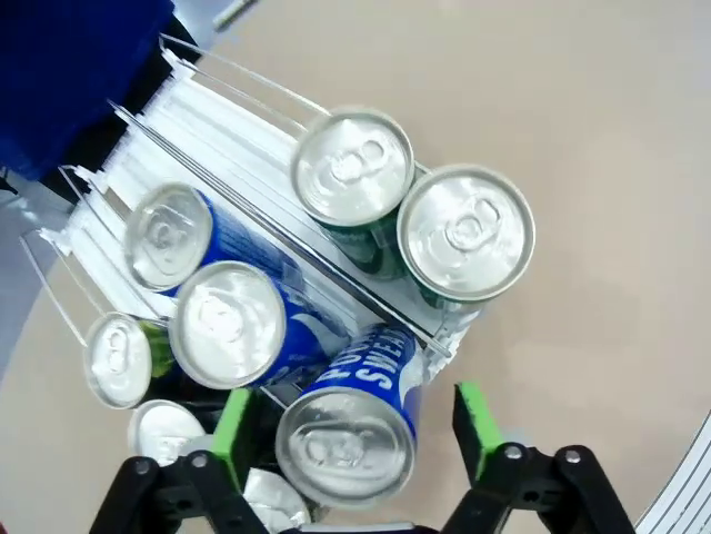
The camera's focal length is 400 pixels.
[request] Of the two, the point at (298, 179) and the point at (274, 59), which one is farther back?
[a] the point at (298, 179)
[b] the point at (274, 59)
[reply] b
[request] Camera-to-point at (21, 195) range?
[a] 2866 mm
[b] 5145 mm
[c] 889 mm
[d] 1596 mm
[reply] d
[request] Distance of the blue POCARI SWEAT can at (372, 373) from the lens?
[a] 262 mm
[b] 159 mm
[reply] b
[request] distance camera the point at (259, 214)
[a] 582 mm
[b] 1083 mm
[c] 313 mm
[reply] c
[request] Compare the point at (689, 275) with the point at (253, 348): which one is closer to the camera?
[a] the point at (689, 275)
[b] the point at (253, 348)
[reply] b
[request] What's the depth of the point at (249, 446) in this frame?
[a] 138 mm
[b] 245 mm
[reply] a
[request] How far would I have to move to get from the blue POCARI SWEAT can at (372, 373) to the point at (298, 179) in a straight line?
[a] 173 mm
[b] 42 mm
[c] 85 mm
[d] 352 mm
[reply] c
